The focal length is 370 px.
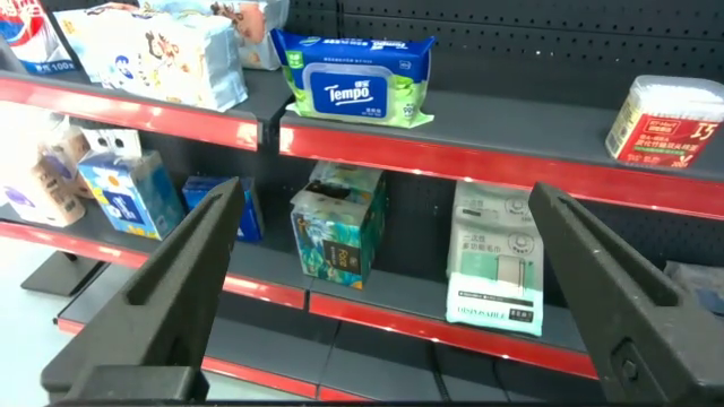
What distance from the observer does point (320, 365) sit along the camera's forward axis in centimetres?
95.7

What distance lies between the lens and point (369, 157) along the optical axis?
47.0 cm

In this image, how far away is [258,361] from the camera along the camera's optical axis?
0.953 meters

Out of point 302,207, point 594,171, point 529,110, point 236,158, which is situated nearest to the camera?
point 594,171

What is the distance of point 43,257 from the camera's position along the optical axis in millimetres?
1313

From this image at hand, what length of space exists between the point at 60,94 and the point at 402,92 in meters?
0.500

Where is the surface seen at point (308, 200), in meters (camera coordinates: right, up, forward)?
(-0.092, 0.015, 0.647)

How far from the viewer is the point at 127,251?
2.600 ft

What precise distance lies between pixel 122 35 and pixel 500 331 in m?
0.736

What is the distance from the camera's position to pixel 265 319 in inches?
40.76

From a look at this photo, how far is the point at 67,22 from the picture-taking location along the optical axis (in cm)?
47.3

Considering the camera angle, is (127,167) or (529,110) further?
(127,167)

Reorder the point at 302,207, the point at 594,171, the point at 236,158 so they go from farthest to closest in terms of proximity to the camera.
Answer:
the point at 236,158
the point at 302,207
the point at 594,171

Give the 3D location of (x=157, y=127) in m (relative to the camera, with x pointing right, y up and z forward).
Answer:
(-0.284, 0.115, 0.519)

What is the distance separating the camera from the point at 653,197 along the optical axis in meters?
0.417

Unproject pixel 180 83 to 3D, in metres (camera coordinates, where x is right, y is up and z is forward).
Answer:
(-0.230, 0.161, 0.473)

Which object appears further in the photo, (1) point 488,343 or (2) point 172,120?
(1) point 488,343

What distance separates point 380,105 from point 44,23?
50.2 cm

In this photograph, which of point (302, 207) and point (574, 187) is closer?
point (574, 187)

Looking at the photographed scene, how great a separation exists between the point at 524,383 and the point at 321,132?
87.2 cm

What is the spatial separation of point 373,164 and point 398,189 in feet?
1.356

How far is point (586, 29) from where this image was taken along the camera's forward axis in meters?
0.588

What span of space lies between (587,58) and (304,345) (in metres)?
0.887
